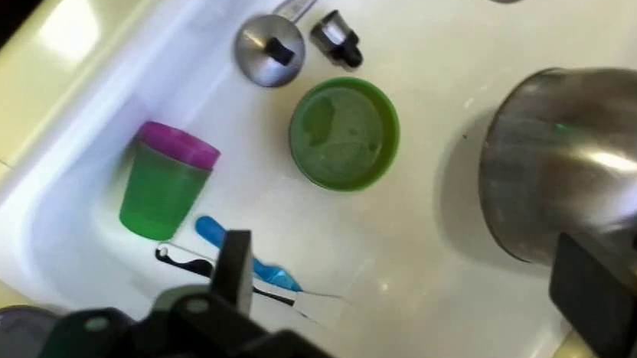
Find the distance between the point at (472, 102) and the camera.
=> 68.5 centimeters.
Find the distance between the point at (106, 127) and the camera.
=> 43.7 centimeters.
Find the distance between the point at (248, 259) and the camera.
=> 14.5 centimeters.
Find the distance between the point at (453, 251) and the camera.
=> 68.8 centimeters.
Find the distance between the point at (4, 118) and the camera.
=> 36.9 centimeters.
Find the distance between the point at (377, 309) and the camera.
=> 66.8 centimeters.
